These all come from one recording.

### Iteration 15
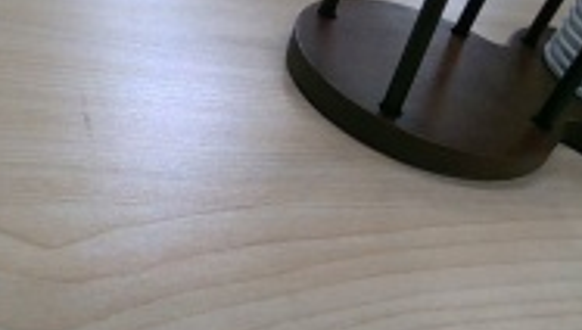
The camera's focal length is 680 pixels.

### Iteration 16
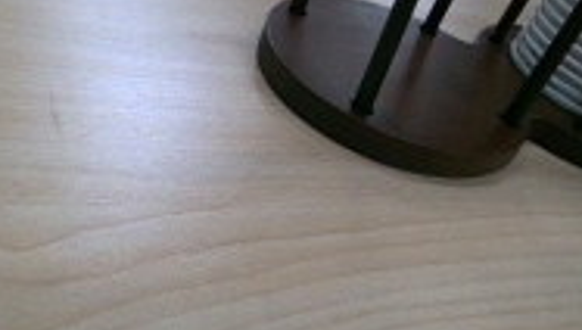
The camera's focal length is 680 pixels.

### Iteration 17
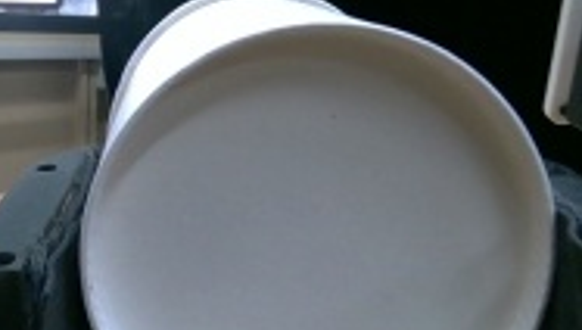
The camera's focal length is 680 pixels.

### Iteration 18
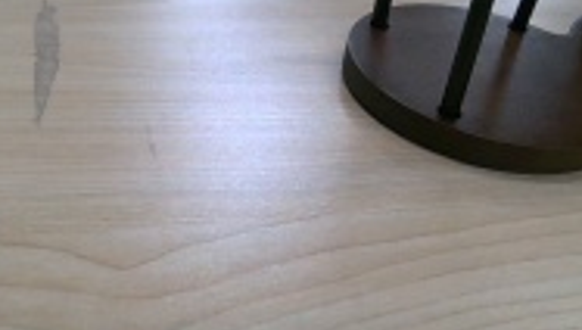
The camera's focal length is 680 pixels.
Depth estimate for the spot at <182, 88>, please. 243 millimeters
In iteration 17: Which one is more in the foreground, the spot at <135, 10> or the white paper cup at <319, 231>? the white paper cup at <319, 231>
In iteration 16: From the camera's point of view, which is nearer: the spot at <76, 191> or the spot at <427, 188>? the spot at <76, 191>
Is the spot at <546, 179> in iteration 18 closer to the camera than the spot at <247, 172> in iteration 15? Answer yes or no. no
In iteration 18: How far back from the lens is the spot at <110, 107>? 226 millimeters
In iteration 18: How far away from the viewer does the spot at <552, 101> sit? 255 millimeters
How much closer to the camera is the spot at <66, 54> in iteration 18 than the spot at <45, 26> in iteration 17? 1104 millimeters
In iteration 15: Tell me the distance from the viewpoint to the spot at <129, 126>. 202 millimeters
